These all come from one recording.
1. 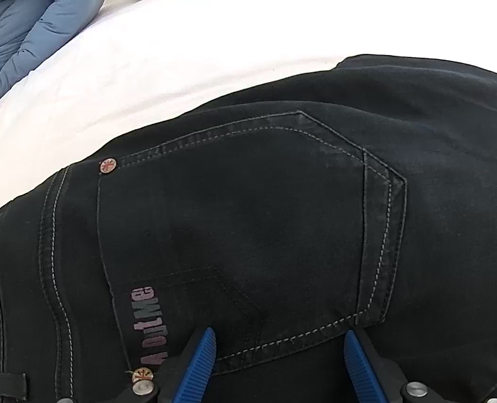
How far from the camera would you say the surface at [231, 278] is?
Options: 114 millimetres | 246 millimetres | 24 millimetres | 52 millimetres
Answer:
114 millimetres
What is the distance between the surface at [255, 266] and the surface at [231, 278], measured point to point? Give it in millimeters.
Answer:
11 millimetres
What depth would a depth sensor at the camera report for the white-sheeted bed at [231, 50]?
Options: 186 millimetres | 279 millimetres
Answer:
279 millimetres
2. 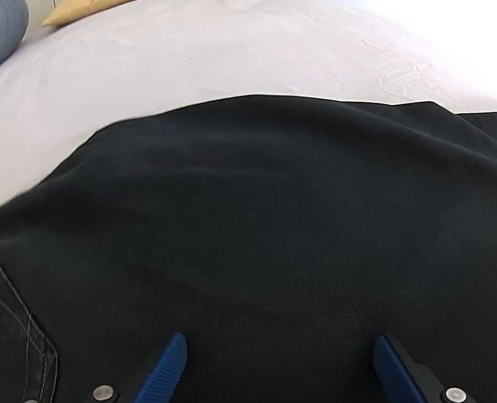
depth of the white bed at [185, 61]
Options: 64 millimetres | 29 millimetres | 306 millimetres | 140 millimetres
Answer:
306 millimetres
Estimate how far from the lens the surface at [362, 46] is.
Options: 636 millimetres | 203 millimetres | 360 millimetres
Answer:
360 millimetres
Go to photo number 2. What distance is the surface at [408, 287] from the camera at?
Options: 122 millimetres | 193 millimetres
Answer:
122 millimetres
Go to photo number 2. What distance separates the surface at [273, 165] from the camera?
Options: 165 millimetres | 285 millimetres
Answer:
165 millimetres
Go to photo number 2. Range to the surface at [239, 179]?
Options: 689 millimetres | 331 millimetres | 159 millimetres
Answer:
159 millimetres
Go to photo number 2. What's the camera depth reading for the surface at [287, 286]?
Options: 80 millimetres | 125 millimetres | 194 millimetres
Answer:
125 millimetres
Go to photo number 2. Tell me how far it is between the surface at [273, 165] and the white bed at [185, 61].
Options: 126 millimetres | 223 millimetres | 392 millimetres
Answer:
223 millimetres
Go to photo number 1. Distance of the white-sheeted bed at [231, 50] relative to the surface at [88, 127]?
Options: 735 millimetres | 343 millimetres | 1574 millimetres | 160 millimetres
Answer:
160 millimetres
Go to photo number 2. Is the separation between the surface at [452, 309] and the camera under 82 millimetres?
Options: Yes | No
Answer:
No
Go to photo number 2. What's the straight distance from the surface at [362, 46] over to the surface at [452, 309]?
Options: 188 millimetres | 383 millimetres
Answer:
383 millimetres
